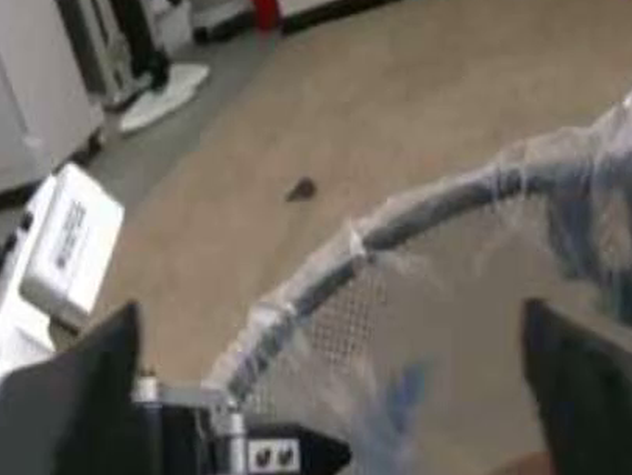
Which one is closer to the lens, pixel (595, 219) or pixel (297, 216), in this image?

Pixel (595, 219).

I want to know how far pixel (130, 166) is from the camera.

211 cm.

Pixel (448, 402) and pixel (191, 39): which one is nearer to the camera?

Pixel (448, 402).

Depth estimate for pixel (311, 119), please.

188 cm.

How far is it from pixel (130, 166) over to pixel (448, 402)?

189 cm.

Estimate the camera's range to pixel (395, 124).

167 cm.

